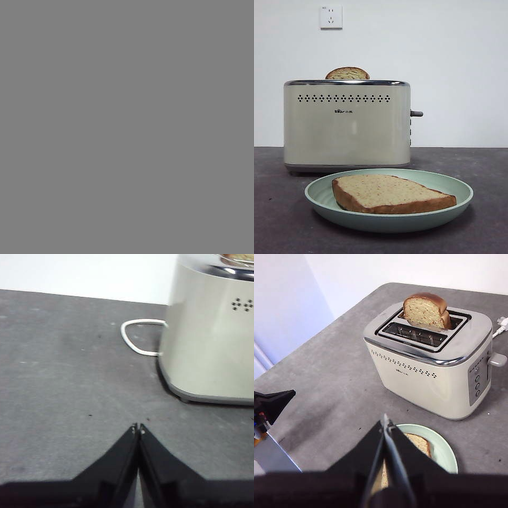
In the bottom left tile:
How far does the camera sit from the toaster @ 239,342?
approx. 292 mm
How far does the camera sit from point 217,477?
approx. 259 mm
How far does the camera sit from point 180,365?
approx. 333 mm
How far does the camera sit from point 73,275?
approx. 719 mm
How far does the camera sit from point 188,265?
approx. 292 mm
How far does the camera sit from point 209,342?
approx. 296 mm
